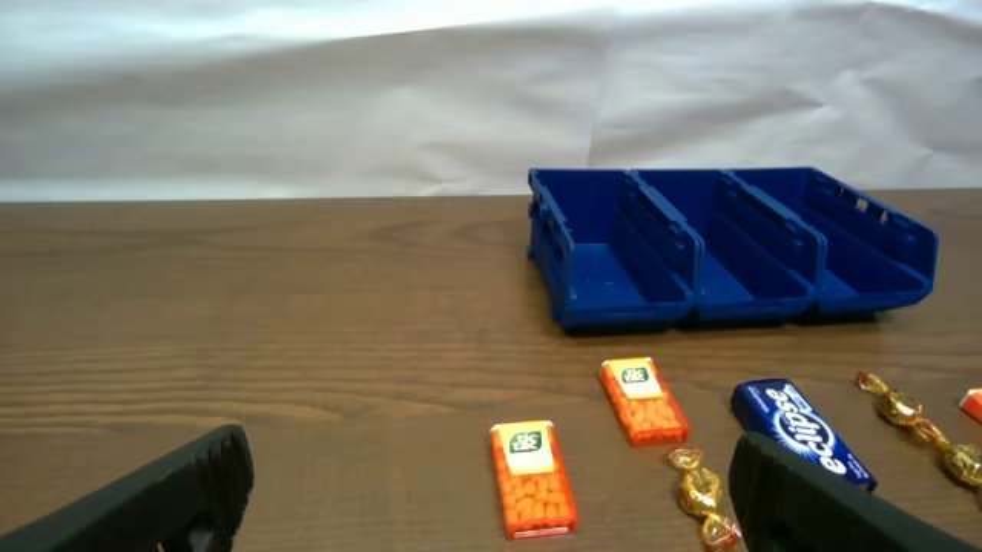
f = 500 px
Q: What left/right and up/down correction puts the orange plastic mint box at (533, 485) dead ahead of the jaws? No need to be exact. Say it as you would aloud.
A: Two centimetres to the right, fourteen centimetres down
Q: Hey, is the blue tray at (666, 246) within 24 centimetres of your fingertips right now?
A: No
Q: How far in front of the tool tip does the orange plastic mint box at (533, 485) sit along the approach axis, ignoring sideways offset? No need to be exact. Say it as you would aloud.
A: Twelve centimetres
